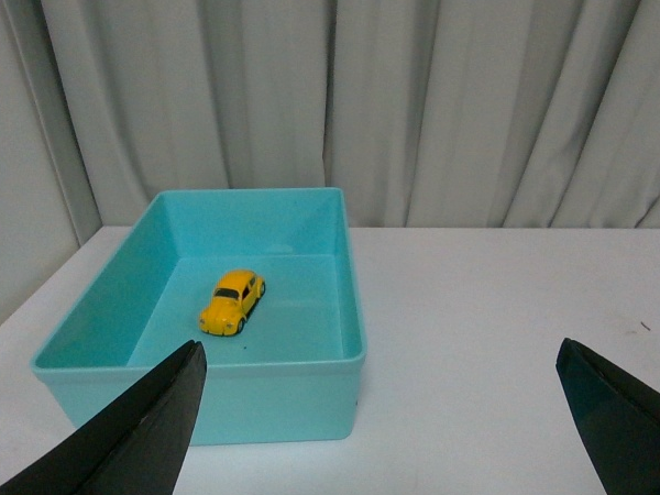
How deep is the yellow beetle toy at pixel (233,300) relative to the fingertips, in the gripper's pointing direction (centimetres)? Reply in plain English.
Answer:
Looking down the gripper's axis, the fingertips are behind the yellow beetle toy at pixel (233,300) by 29.5cm.
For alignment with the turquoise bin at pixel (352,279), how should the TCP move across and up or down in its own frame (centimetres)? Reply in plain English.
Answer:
The in-plane displacement from the gripper axis to the turquoise bin at pixel (352,279) amounts to 0.7cm right and 14.1cm down.
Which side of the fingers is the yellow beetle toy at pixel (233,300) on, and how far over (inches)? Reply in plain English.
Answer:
Laterally, the yellow beetle toy at pixel (233,300) lies away from the gripper tips by 4.5in left.
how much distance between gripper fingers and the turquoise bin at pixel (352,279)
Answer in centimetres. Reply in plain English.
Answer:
Measured at the fingertips, my distance to the turquoise bin at pixel (352,279) is 27.8cm.
